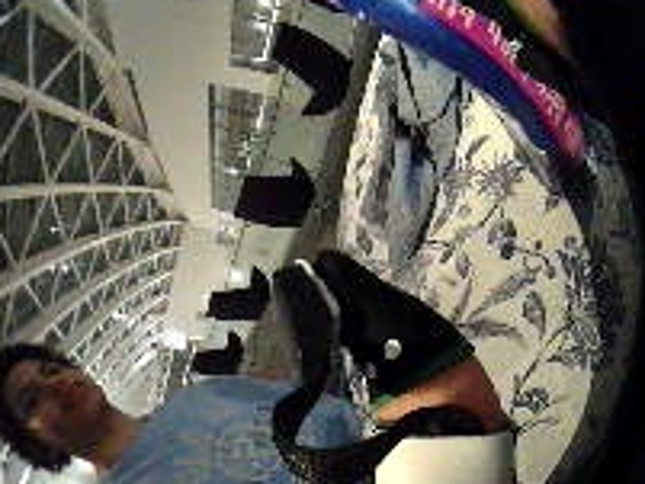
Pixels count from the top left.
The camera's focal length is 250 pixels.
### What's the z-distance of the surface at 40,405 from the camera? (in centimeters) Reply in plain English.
Along the camera's viewing axis, the surface at 40,405 is 15.7cm out.

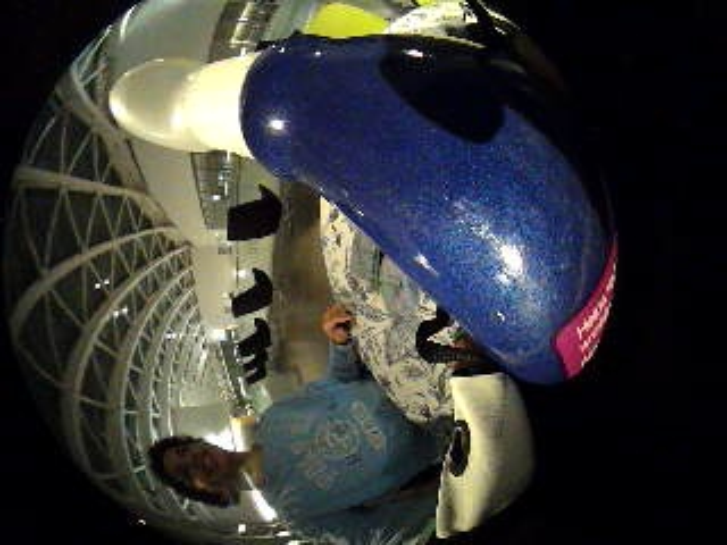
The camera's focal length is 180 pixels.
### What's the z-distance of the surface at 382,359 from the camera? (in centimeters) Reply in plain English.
Along the camera's viewing axis, the surface at 382,359 is 31.5cm out.

